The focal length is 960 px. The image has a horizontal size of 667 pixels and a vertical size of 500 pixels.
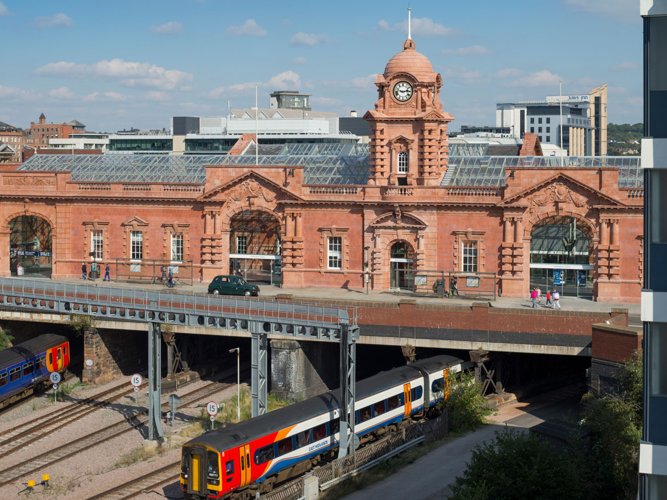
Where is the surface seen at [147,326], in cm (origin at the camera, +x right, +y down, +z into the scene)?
(-1134, 465, 5817)

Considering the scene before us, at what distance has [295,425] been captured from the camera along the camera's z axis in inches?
1533

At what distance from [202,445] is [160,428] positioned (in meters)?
12.2

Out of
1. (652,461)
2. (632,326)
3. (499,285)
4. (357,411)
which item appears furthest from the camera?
(499,285)

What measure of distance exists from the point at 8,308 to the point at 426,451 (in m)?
31.3

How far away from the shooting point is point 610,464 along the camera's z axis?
116 feet

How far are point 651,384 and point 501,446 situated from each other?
15831 millimetres

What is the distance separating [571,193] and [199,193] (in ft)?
84.0

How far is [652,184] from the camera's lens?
18801mm

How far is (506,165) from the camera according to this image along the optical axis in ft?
224

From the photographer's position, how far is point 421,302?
57492 mm

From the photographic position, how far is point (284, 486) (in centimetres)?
3737

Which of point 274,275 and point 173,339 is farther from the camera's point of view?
point 274,275

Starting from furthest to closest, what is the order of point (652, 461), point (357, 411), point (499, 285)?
point (499, 285) → point (357, 411) → point (652, 461)

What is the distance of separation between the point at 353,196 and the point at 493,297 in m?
11.7

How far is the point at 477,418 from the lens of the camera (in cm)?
4732

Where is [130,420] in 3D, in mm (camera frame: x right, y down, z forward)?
(-10771, 9033, 50685)

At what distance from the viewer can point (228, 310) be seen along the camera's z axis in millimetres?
47947

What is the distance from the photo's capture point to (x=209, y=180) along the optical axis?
222ft

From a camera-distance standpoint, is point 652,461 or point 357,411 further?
point 357,411

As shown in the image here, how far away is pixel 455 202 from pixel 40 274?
32.9 metres

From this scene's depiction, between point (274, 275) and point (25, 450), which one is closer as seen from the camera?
point (25, 450)

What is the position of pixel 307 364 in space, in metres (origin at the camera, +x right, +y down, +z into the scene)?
(-1.49, 6.47, 54.14)
